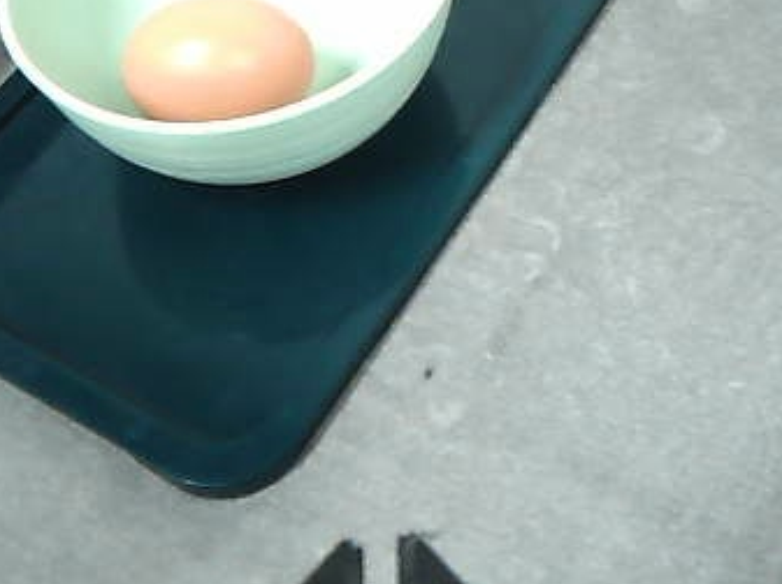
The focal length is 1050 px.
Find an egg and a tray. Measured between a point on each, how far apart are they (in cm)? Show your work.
Egg: pixel (210, 56), depth ≈ 29.7 cm
Tray: pixel (196, 323), depth ≈ 30.7 cm
Offset in the image plane ≈ 7.6 cm
Depth offset = 30.7 − 29.7 = 1.0 cm
Distance = √(offset in the image plane² + depth offset²) = √(7.6² + 1.0²) = 7.7 cm
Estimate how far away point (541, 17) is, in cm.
35.3
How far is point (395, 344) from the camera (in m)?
0.302
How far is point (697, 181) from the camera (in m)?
0.319
